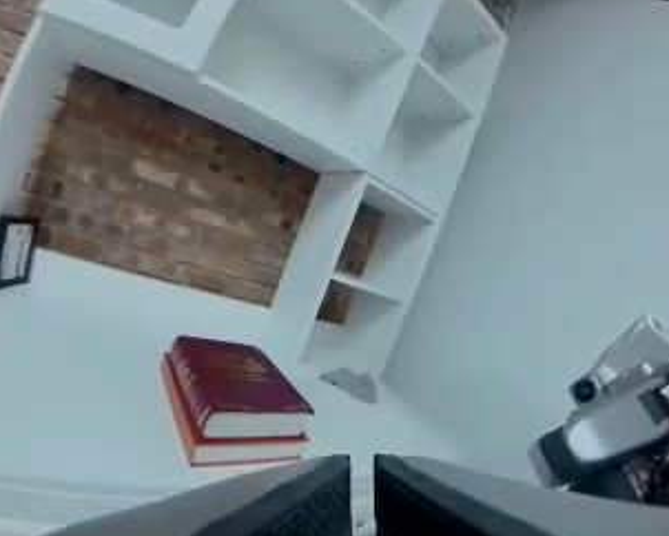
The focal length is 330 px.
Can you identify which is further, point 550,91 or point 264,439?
point 550,91

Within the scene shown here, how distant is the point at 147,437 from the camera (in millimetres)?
367

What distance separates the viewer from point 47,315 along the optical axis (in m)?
0.54

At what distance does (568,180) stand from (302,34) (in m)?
0.99

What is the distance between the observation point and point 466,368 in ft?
3.45

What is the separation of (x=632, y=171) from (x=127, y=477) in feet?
4.83

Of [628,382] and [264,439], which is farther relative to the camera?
[264,439]

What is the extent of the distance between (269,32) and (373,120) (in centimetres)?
37.9

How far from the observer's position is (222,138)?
88.3 centimetres

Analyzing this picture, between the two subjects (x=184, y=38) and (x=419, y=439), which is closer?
(x=184, y=38)

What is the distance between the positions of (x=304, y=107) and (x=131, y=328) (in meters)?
0.71

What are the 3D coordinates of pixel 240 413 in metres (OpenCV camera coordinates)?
(-0.119, 0.179, 0.387)

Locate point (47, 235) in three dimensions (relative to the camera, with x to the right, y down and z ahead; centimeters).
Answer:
(-72.2, -9.2, 71.0)

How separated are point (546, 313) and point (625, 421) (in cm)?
99.5

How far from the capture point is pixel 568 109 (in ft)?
3.53

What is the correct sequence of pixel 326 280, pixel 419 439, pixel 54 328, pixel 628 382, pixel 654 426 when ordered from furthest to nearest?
pixel 326 280 → pixel 419 439 → pixel 54 328 → pixel 628 382 → pixel 654 426

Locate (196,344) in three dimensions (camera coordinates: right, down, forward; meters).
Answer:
(-0.232, 0.125, 0.531)

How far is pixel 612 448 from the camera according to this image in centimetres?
12.1

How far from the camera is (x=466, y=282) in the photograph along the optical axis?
39.59 inches

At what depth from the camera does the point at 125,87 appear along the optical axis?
2.396ft

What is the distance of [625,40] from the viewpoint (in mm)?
975

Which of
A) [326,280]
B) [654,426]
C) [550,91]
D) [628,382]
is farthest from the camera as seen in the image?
[550,91]

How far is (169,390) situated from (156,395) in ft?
0.07
